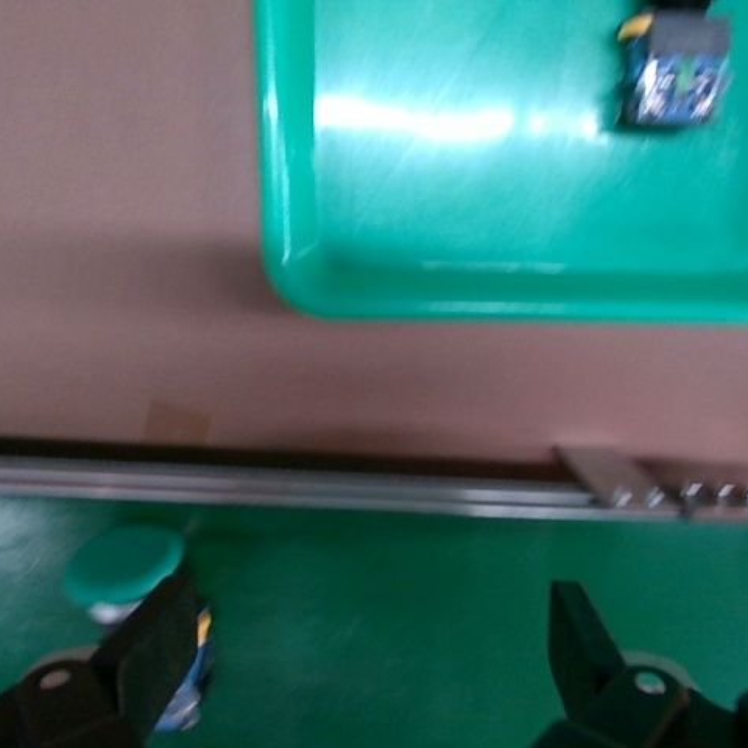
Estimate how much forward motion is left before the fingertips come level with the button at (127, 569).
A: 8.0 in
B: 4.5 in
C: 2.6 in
C

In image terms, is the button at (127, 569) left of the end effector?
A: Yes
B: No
A

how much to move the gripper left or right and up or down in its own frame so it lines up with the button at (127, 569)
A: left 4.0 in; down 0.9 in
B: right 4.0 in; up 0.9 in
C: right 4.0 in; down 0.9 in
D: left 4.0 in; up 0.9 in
A

